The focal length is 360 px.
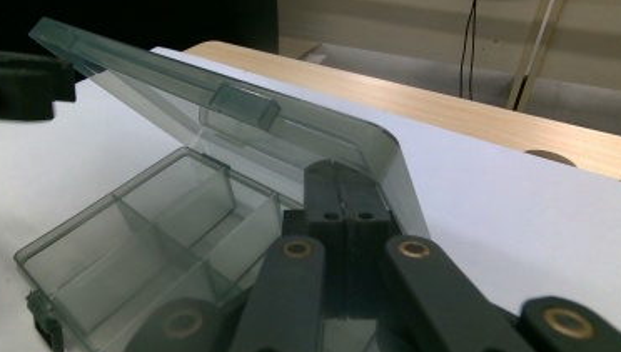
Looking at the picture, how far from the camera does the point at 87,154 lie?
35.3 centimetres

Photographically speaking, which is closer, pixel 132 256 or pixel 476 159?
pixel 132 256

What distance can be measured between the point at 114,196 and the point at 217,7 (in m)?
0.977

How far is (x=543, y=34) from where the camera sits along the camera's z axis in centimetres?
121.5

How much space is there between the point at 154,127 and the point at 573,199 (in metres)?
0.383

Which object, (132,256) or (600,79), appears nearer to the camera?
(132,256)

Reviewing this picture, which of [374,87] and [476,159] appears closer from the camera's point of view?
[476,159]

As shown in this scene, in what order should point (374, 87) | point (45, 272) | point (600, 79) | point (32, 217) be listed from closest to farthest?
1. point (45, 272)
2. point (32, 217)
3. point (374, 87)
4. point (600, 79)

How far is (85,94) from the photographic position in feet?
1.488

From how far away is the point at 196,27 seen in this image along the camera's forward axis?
1.023 m

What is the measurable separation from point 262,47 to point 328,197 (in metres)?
1.300

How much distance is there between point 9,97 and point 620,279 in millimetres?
339

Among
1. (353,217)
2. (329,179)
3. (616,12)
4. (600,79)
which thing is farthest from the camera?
(600,79)

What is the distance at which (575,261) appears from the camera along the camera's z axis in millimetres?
233

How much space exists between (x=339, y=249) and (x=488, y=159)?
0.275 metres

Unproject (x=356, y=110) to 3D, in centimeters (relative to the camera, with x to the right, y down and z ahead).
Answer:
(4.8, -6.8, 37.9)

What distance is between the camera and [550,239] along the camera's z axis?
24.7 centimetres

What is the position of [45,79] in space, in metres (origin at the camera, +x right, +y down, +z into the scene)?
(-0.123, -0.045, 0.163)

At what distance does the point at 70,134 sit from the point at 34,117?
0.853 feet

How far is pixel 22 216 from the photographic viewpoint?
292 mm

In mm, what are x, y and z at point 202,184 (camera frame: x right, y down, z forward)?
(-75, 6, 250)

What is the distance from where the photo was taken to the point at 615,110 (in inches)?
54.94

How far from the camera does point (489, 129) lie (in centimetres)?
38.4
